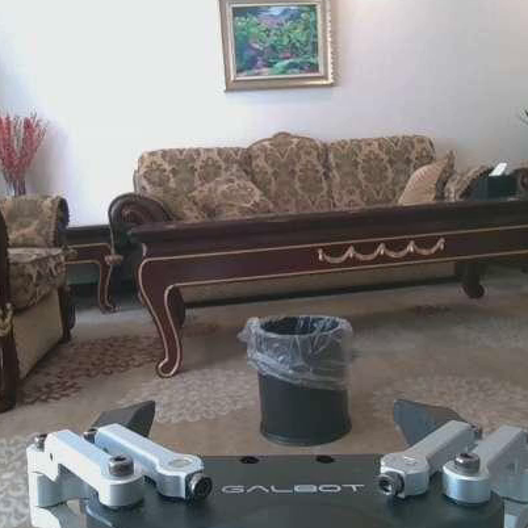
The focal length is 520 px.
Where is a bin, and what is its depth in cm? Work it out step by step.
Pixel: (300, 381)
Edges: (258, 380), (347, 380)
Size in the image = 347 - 258 = 89 px
Physical size ≈ 20.4 cm
Depth = focal length · physical size / size in the image = 520 · 20.4 / 89 = 119.2 cm
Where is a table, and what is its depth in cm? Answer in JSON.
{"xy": [378, 233], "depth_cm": 178.0}
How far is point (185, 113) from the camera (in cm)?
364.3
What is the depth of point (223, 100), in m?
3.658
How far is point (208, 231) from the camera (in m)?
1.663
